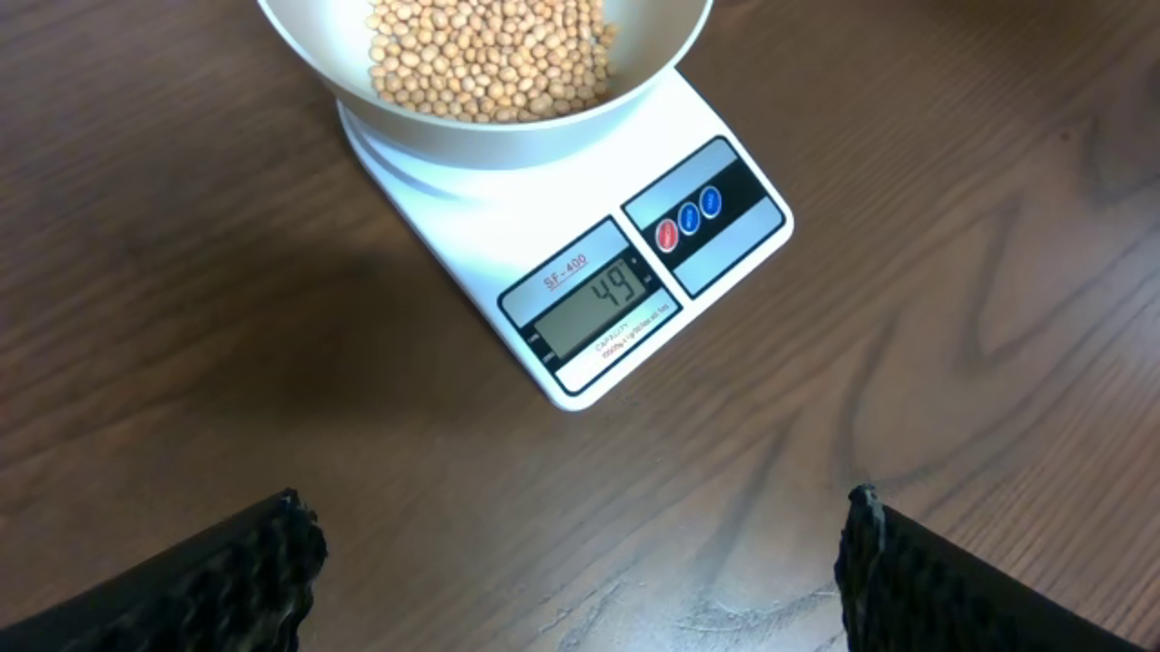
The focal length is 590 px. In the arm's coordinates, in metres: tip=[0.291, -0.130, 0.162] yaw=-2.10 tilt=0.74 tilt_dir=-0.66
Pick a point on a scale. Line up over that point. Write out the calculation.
Scale: pixel (725, 238)
Where the gripper would land: (533, 509)
Offset right in the picture ≈ 0.088 m
Offset up in the picture ≈ 0.128 m
Picture right, in the arm's axes = (cos(yaw), sin(yaw)) = (cos(-2.10), sin(-2.10)) = (-0.505, -0.863)
Picture up, in the arm's axes = (-sin(yaw), cos(yaw)) = (0.863, -0.505)
Move = offset right × picture right + offset up × picture up = 0.088 × (-0.505, -0.863) + 0.128 × (0.863, -0.505) = (0.066, -0.141) m
New position = tip + move = (0.291, -0.130) + (0.066, -0.141) = (0.357, -0.271) m
Length of the move = √(0.066² + (-0.141)²) = 0.156 m
Lined up before the move (within 0.02 m)? 0.156 ≥ 0.02, so no
